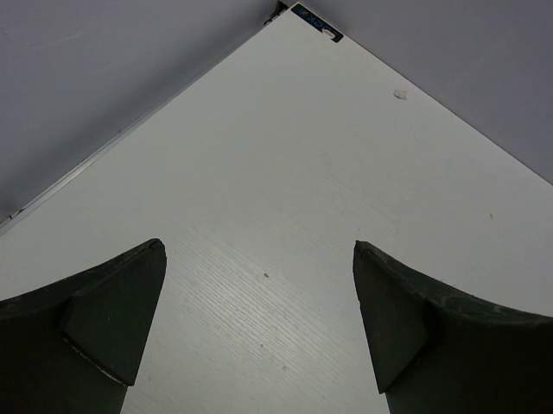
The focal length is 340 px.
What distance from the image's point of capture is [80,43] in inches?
13.62

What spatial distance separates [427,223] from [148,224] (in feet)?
1.313

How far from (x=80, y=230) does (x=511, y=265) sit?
24.04 inches

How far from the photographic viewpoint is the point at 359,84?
0.610m

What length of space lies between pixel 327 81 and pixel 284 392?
486mm

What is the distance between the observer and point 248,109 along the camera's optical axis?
0.516 m

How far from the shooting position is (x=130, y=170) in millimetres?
424

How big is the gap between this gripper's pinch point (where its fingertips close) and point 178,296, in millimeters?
259

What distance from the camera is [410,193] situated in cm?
53.2

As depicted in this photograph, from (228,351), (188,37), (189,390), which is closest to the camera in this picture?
(189,390)

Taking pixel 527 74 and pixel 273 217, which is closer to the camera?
pixel 273 217

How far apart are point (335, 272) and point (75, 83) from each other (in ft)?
1.246

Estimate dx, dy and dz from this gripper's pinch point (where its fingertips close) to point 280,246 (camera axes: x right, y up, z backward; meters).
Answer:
(0.019, -0.029, -0.285)

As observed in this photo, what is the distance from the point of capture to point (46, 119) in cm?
36.8

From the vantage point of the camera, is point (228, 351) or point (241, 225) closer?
point (228, 351)

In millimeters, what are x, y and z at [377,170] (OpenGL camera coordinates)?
(169, 63, -534)

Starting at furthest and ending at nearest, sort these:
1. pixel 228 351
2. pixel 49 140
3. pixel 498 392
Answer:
pixel 49 140 > pixel 228 351 > pixel 498 392

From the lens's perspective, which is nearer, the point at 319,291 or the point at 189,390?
the point at 189,390

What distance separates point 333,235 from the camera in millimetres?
462

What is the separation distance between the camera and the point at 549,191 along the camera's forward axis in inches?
24.61

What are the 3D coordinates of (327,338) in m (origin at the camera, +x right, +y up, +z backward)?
(0.068, -0.152, -0.400)

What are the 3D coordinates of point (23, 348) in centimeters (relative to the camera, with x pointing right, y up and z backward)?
(-4.8, -2.7, -6.5)

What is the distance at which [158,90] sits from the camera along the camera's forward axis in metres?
0.499

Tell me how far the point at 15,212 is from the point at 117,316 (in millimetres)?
391

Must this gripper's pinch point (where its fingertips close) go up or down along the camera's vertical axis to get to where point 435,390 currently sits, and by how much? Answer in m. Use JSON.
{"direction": "down", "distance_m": 0.024}

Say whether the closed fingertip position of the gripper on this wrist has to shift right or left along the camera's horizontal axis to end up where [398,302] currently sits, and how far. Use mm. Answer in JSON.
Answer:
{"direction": "right", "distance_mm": 42}

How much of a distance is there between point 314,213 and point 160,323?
23.9cm
